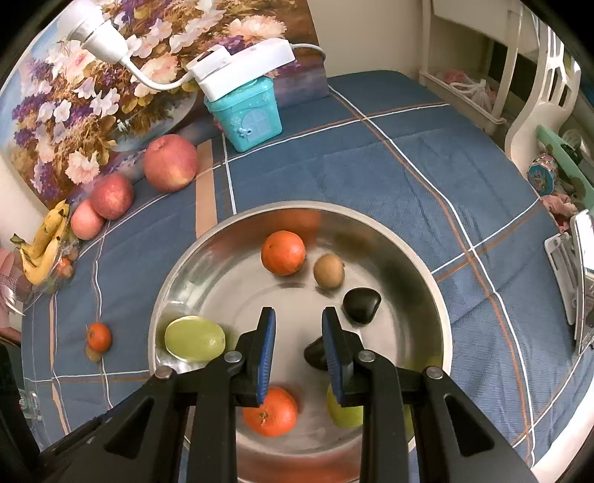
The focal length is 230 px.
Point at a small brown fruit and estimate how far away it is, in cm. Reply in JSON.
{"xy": [328, 272], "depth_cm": 16.9}
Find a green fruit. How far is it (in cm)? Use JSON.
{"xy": [195, 338], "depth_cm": 15.1}
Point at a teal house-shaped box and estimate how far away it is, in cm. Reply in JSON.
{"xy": [244, 114], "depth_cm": 22.8}
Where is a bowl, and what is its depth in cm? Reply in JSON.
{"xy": [405, 291], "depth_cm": 15.4}
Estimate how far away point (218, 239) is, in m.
0.189
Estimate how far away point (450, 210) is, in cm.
18.5
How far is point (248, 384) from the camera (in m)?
0.068
